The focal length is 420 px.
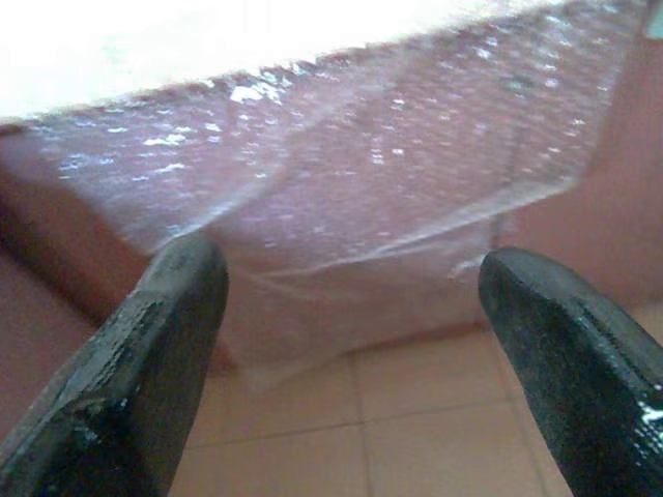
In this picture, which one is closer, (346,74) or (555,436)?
(555,436)

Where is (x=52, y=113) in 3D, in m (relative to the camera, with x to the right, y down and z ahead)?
(-0.228, -0.109, 0.337)

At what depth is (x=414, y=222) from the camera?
49.1 centimetres

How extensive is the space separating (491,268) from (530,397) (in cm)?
3.1

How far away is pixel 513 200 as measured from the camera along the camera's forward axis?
1.514 ft

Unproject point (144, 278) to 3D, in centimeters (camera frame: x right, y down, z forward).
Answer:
(-3.6, 0.6, 8.0)

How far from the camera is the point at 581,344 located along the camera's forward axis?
0.067 meters

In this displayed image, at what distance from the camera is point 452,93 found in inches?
13.68

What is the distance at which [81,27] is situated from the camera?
28.5cm

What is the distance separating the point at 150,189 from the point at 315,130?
0.571 ft

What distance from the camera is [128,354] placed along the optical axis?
0.203 ft

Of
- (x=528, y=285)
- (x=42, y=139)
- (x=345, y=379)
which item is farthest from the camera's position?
(x=345, y=379)

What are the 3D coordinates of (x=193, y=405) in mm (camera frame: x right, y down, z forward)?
(-27, 30, 80)

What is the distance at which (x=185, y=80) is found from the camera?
1.051 feet

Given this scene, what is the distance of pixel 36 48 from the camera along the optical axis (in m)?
0.295

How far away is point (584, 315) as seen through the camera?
70 millimetres

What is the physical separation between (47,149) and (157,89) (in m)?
0.130

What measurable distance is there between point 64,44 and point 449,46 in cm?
27.6

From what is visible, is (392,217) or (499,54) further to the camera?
(392,217)

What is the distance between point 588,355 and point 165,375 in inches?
2.63

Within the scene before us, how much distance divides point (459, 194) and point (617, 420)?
0.413 m

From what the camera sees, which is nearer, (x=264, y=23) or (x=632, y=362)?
(x=632, y=362)

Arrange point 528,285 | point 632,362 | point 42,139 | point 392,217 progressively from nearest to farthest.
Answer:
point 632,362 < point 528,285 < point 42,139 < point 392,217
